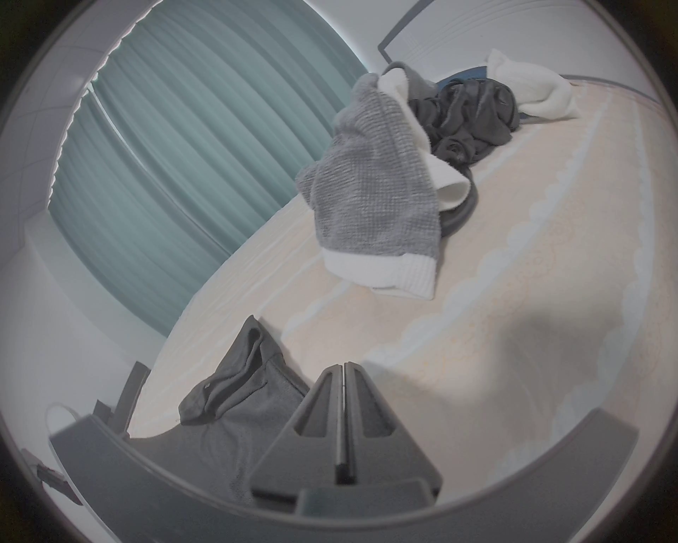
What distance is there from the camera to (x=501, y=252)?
0.277 ft

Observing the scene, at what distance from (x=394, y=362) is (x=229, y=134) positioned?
60.49 inches

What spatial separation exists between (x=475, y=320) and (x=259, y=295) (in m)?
0.26

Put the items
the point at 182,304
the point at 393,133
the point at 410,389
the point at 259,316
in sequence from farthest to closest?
the point at 182,304
the point at 259,316
the point at 393,133
the point at 410,389

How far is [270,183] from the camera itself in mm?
1209

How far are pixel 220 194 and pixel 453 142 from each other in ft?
4.91

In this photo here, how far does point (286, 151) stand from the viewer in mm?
1121

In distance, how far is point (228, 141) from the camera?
0.99 meters

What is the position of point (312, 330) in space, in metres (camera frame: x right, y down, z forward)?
(-0.021, 0.047, 0.141)

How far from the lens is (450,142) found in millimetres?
136

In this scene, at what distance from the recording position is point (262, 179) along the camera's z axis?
1.18 metres

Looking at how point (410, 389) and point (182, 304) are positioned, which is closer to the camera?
point (410, 389)

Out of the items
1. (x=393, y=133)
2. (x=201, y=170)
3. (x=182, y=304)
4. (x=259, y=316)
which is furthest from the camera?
(x=182, y=304)

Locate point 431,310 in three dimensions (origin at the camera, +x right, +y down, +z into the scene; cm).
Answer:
(5.1, 2.2, 9.4)

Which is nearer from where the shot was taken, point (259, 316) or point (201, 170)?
point (259, 316)

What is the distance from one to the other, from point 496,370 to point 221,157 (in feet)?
5.14

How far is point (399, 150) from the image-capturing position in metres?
0.10

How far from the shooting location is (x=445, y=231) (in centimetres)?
11.7

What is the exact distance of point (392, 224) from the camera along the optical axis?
0.12 metres

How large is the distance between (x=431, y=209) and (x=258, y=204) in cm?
141.8

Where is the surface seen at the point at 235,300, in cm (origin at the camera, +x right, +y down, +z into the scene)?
(-20.4, 5.7, 32.8)

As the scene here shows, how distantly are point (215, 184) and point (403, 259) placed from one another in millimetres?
1516

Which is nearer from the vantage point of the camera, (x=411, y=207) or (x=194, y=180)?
(x=411, y=207)
